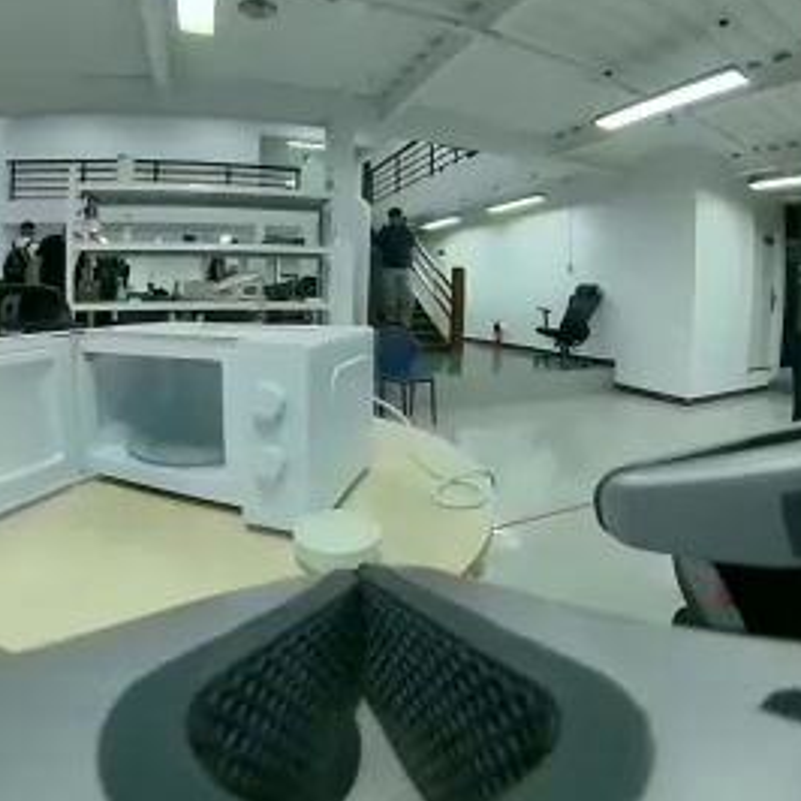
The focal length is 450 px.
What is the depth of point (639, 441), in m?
3.426
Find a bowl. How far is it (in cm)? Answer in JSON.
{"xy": [335, 540], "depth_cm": 48.8}
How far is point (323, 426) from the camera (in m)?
0.587
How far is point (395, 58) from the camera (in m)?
3.200
